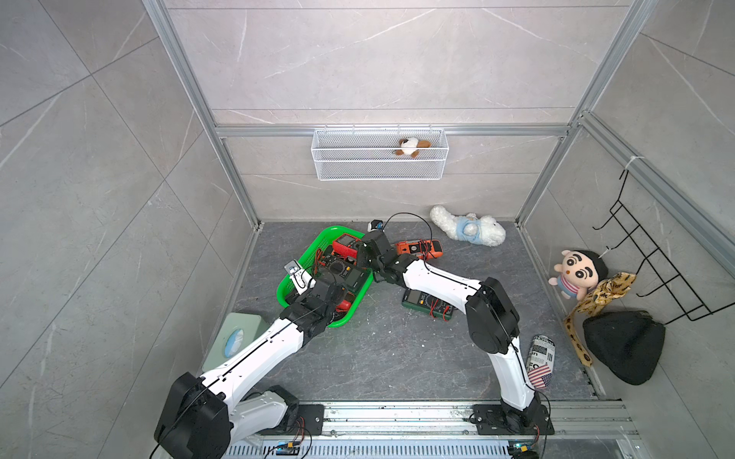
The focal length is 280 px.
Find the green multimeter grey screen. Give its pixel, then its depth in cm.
(347, 274), 95.7 cm
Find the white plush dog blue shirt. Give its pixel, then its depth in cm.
(458, 227), 109.7 cm
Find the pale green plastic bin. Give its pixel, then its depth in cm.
(238, 330), 83.9 cm
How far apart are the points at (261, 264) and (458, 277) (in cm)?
79.2
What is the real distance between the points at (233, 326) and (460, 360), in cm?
69.1
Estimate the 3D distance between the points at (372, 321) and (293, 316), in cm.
39.8
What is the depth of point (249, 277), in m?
1.053
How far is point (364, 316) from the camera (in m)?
0.945
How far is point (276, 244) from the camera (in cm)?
115.2
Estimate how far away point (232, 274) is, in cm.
109.2
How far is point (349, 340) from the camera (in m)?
0.892
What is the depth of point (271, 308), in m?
0.963
